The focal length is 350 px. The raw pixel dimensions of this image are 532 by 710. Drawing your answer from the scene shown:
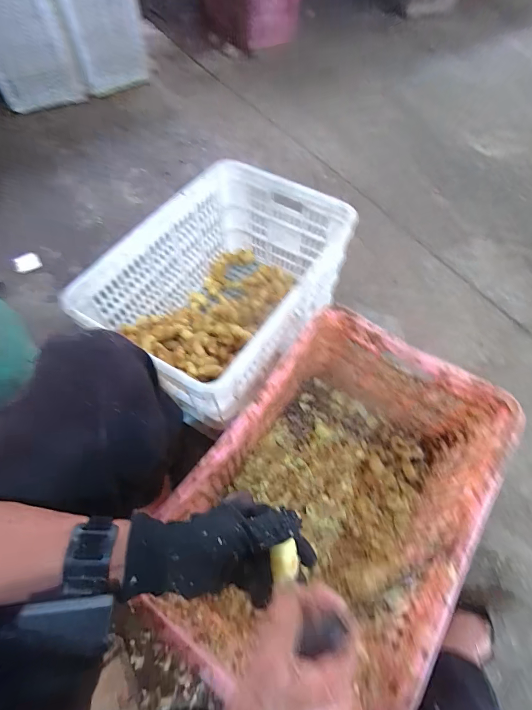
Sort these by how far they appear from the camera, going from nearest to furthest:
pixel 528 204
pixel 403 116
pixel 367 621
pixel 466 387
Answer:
pixel 367 621 → pixel 466 387 → pixel 528 204 → pixel 403 116

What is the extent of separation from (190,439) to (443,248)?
2.979ft

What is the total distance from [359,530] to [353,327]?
0.355 m

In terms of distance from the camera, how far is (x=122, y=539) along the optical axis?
1.010ft

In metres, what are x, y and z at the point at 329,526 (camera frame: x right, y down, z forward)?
(0.112, 0.304, 0.619)

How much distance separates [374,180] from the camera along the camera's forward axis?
3.757 feet

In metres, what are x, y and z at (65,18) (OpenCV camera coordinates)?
(-0.757, -1.273, 1.322)

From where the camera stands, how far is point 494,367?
2.871 feet

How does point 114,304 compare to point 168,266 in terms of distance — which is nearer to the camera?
point 114,304

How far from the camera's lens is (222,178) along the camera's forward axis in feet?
2.698

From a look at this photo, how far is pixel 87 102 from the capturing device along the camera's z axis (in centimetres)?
150.4

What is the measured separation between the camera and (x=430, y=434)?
28.46 inches

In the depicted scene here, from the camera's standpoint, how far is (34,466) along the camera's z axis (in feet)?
1.065

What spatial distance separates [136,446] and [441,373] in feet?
1.570

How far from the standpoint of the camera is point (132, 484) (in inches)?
15.84

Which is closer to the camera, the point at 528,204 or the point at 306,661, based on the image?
the point at 306,661

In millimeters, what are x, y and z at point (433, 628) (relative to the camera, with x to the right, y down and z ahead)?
(190, 310, 397)

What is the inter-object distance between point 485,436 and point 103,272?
29.03 inches

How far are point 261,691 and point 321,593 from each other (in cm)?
7.8

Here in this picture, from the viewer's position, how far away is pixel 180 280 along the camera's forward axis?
0.885 metres

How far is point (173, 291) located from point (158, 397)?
0.540 meters

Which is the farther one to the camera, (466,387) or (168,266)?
(168,266)

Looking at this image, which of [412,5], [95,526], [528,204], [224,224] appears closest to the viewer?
[95,526]
